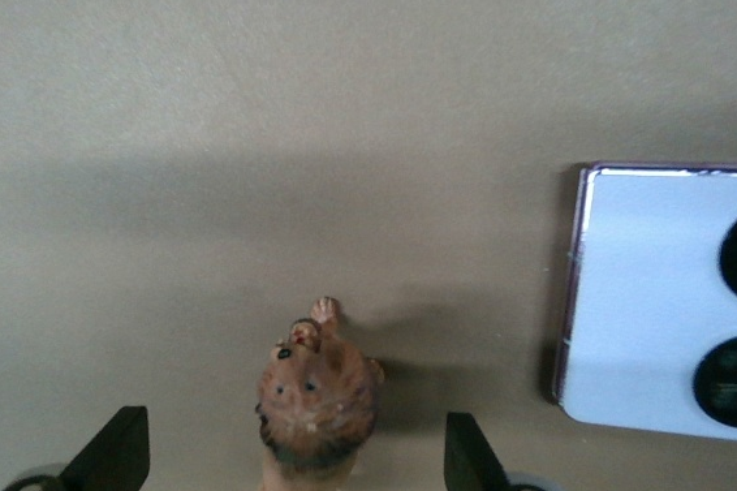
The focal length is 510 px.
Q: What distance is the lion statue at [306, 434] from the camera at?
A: 0.121 meters.
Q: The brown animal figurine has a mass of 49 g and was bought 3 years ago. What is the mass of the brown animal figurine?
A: The brown animal figurine has a mass of 49 g.
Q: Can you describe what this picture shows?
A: A small brown animal figurine sits between two dark gripper fingers on a plain beige-grey surface, with part of a pale phone at the right.
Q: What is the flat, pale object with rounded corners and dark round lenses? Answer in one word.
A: Phone
